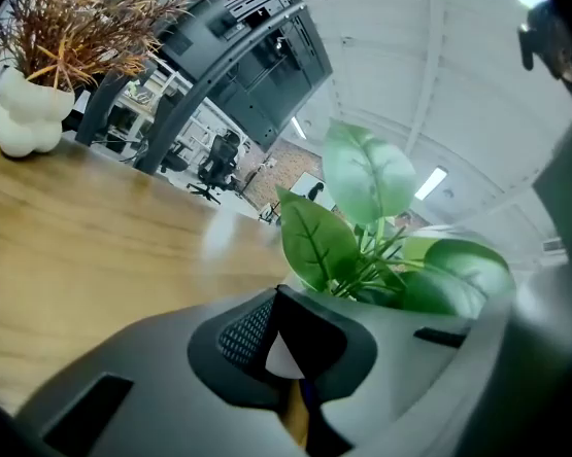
Comparing the spot at pixel (x=205, y=156) with the spot at pixel (x=203, y=231), the nearer to the camera is the spot at pixel (x=203, y=231).
Between the spot at pixel (x=171, y=186) and the spot at pixel (x=241, y=180), the one that lies farther from the camera is the spot at pixel (x=241, y=180).
Measured from the camera, the spot at pixel (x=167, y=103) is 1003 millimeters away.
Checking the spot at pixel (x=166, y=258) against the spot at pixel (x=389, y=131), the one with less depth is the spot at pixel (x=166, y=258).
A straight line from the spot at pixel (x=166, y=258) to the spot at pixel (x=171, y=186) would be 210 millimeters long.
